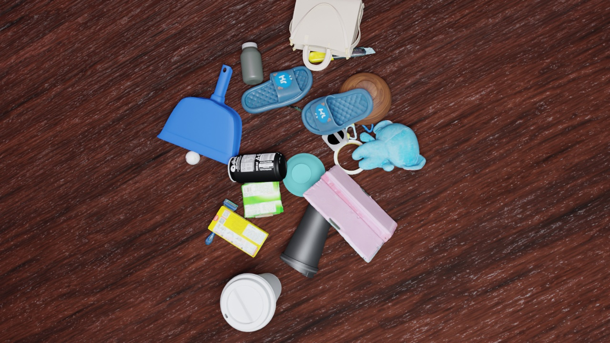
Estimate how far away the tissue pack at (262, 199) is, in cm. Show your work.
Opposite edges: (242, 199), (281, 199)
Actual span parallel to the image plane ≈ 10.7 cm
Span in pixels = 281 - 242 = 39 px
Focal length ≈ 440 px
Depth = focal length × actual span / span in pixels = 440 × 10.7 / 39 = 120.7 cm
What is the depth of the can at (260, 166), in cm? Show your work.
Opposite edges: (227, 169), (286, 166)
Actual span parallel to the image plane ≈ 16.2 cm
Span in pixels = √((286 - 227)² + (169 - 166)²) = 59 px
Depth = focal length × actual span / span in pixels = 440 × 16.2 / 59 = 120.8 cm
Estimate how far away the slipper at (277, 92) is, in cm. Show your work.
Opposite edges: (241, 98), (312, 80)
Actual span parallel to the image plane ≈ 20.2 cm
Span in pixels = √((312 - 241)² + (98 - 80)²) = 73 px
Depth = focal length × actual span / span in pixels = 440 × 20.2 / 73 = 121.8 cm
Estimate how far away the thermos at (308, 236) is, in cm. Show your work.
Opposite edges: (323, 217), (295, 269)
Actual span parallel to the image plane ≈ 15.7 cm
Span in pixels = √((323 - 295)² + (269 - 217)²) = 59 px
Depth = focal length × actual span / span in pixels = 440 × 15.7 / 59 = 117.1 cm
